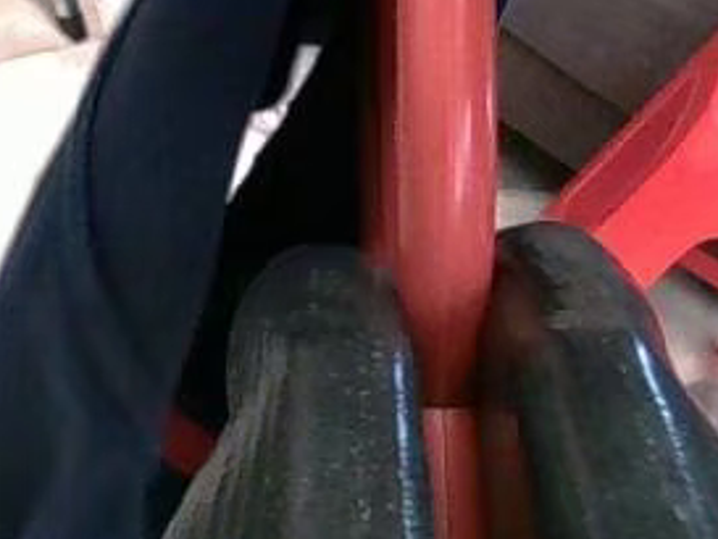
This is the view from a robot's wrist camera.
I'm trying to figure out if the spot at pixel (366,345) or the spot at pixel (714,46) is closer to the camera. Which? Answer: The spot at pixel (366,345).
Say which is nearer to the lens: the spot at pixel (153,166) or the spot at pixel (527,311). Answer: The spot at pixel (527,311).
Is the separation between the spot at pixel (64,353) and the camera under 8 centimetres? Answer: No.
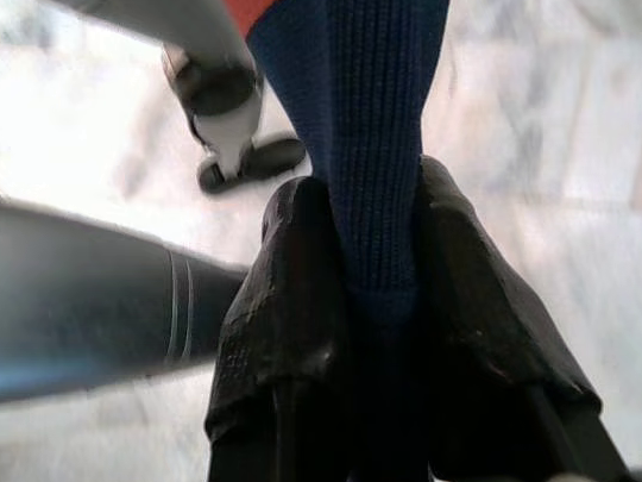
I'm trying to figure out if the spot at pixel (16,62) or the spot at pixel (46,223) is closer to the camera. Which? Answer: The spot at pixel (46,223).
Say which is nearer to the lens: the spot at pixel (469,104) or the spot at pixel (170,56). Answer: The spot at pixel (170,56).
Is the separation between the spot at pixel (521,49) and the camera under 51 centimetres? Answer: No.
